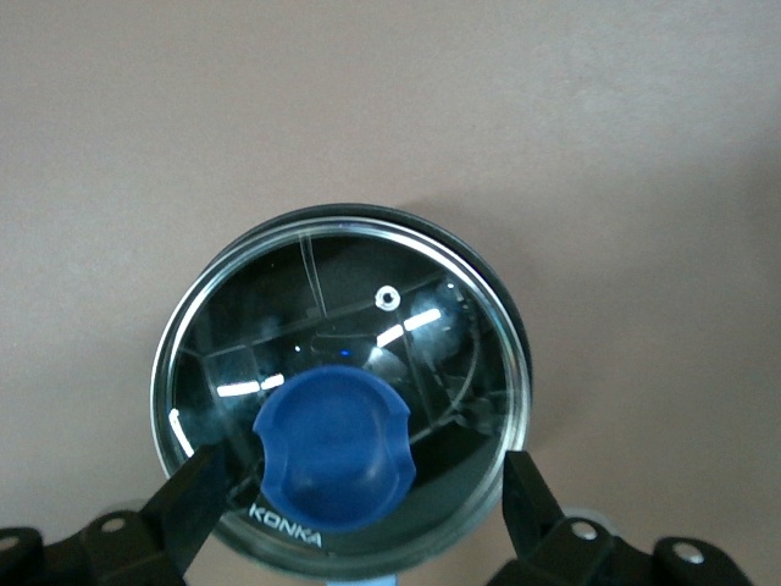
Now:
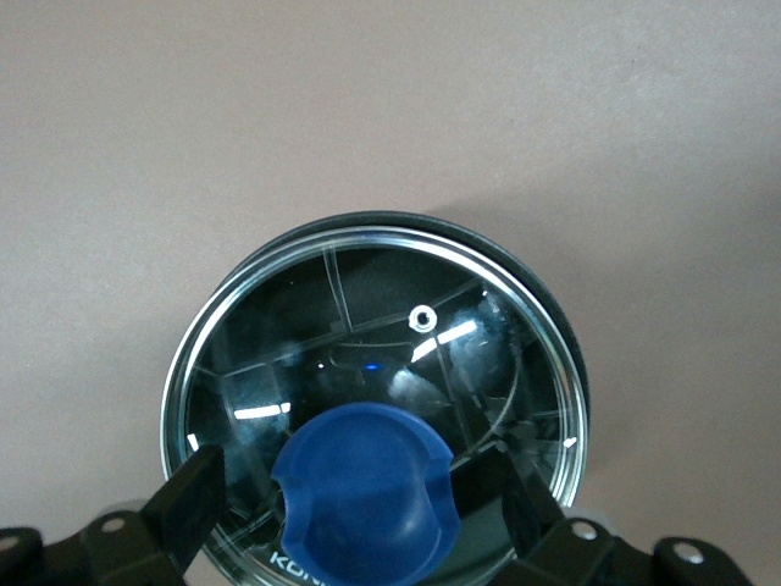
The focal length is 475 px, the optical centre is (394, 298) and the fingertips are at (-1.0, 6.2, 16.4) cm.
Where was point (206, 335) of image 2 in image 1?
[190, 317]
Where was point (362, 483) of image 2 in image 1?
[331, 436]
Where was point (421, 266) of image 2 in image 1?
[389, 256]
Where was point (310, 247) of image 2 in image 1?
[289, 234]
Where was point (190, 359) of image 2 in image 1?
[176, 341]
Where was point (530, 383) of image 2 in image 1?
[486, 365]
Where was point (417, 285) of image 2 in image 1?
[386, 273]
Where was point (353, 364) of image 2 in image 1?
[329, 350]
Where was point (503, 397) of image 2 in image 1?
[462, 376]
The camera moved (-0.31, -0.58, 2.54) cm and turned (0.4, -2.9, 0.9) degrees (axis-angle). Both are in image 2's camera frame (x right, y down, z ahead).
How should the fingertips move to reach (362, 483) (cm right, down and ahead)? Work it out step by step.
Match in image 1: (331, 436)
Lens distortion: small
Corrected for the turn = (331, 436) rotated by (-0.4, 2.9, -0.9) degrees = (357, 440)
Shift in y = 440 - 483 = -43 px
Pixels from centre = 440 - 298 = 142 px
Depth = (focal length * move down - pixels from centre * move ahead) / shift = (475 * (-0.58) - 142 * 2.54) / (-43) = (-275.5 - 360.68) / (-43) = -636.18 / (-43) = 14.8 cm
Right of the camera = (x - centre x) * depth / focal length = (362 - 394) * 14.8 / 475 = -1.0 cm
Down from the camera = (y - centre y) * depth / focal length = (483 - 298) * 14.8 / 475 = 5.8 cm
From the fingertips = (right, down, depth) - fingertips = (-1.0, 5.8, 14.8) - (-1.0, 6.2, 16.4) = (0.0, -0.4, -1.6) cm
Is that point where the fingertips would close? yes
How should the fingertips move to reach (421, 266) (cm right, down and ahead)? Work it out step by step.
Match in image 1: (389, 256)
Lens distortion: small, but the parallax is too slight for a reliable depth
Depth by eye ~ 18.8 cm
Right of the camera = (x - centre x) * depth / focal length = (421 - 394) * 18.8 / 475 = 1.1 cm
Down from the camera = (y - centre y) * depth / focal length = (266 - 298) * 18.8 / 475 = -1.3 cm
From the fingertips = (right, down, depth) - fingertips = (1.1, -1.3, 18.8) - (-1.0, 6.2, 16.4) = (2.1, -7.5, 2.4) cm
Is that point where the fingertips would close? no
